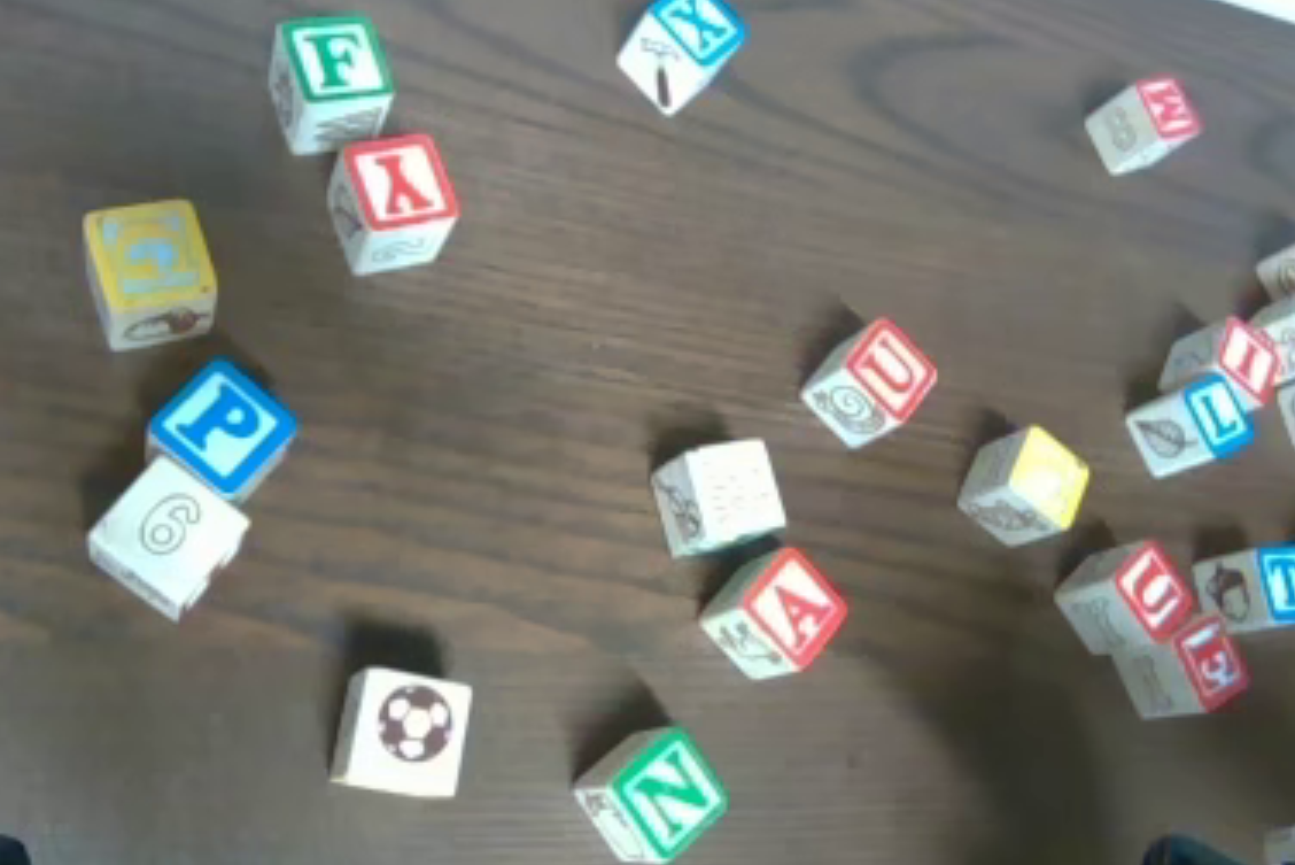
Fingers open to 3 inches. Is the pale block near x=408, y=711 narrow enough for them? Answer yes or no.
yes
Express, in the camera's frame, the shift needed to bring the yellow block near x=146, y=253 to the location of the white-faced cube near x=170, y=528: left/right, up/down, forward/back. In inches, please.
right by 0.5, down by 3.0, back by 0.7
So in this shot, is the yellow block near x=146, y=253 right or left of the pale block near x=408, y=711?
left
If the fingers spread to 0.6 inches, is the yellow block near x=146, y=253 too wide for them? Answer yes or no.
yes
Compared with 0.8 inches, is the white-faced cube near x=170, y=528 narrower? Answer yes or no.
no
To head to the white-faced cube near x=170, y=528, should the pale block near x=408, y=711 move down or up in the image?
up
